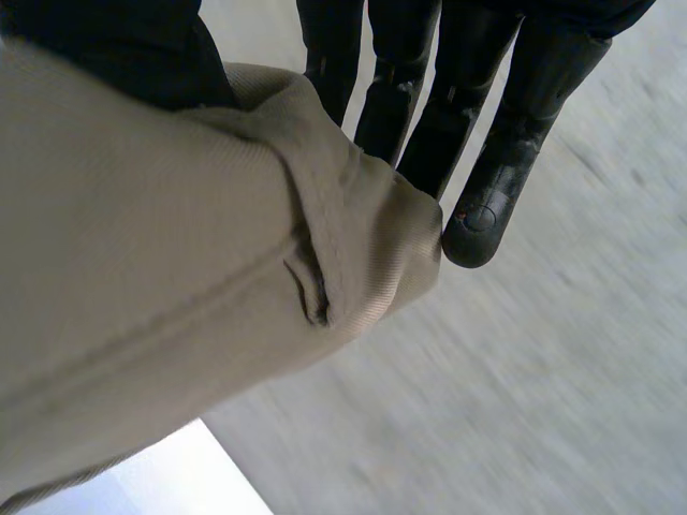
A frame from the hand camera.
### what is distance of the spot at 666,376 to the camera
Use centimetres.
48.2

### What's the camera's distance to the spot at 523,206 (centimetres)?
51.5

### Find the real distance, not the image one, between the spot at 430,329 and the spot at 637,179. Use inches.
12.2

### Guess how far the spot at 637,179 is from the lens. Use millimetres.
507

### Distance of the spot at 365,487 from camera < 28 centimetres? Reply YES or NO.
NO

